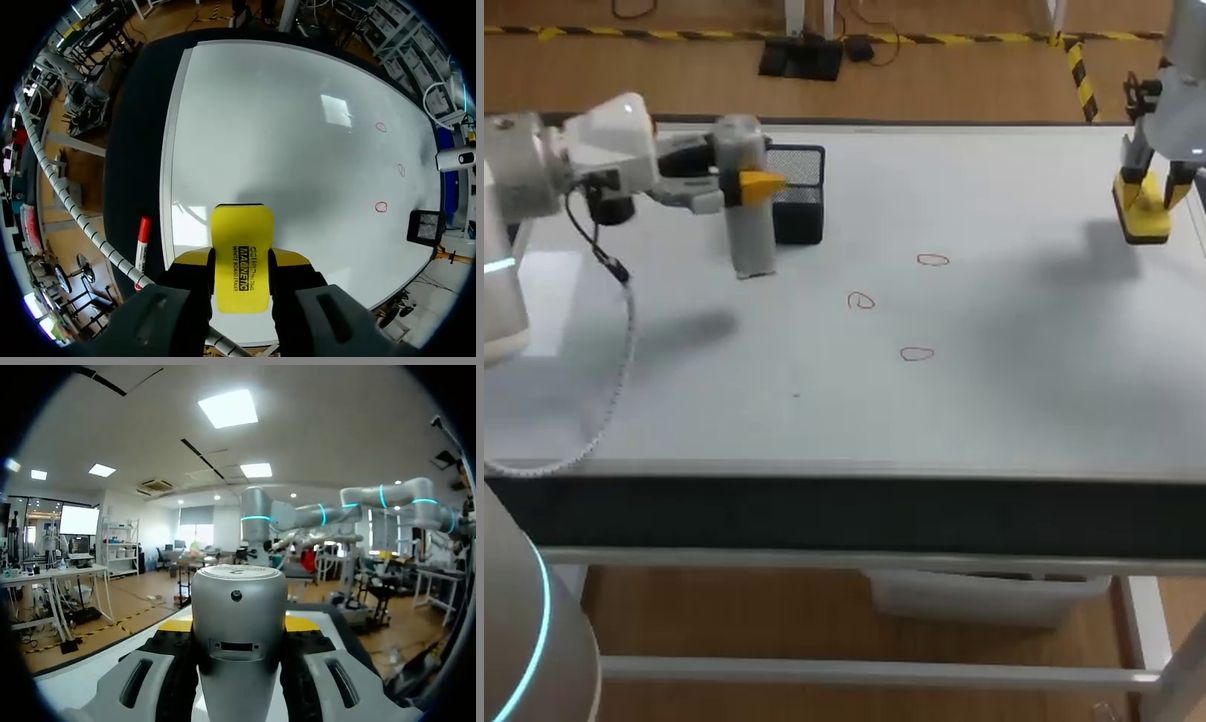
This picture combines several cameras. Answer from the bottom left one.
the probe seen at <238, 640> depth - 6.6 cm
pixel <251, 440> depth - 201.9 cm
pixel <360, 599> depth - 208.2 cm
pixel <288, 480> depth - 350.5 cm
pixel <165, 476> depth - 312.8 cm
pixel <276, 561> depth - 189.5 cm
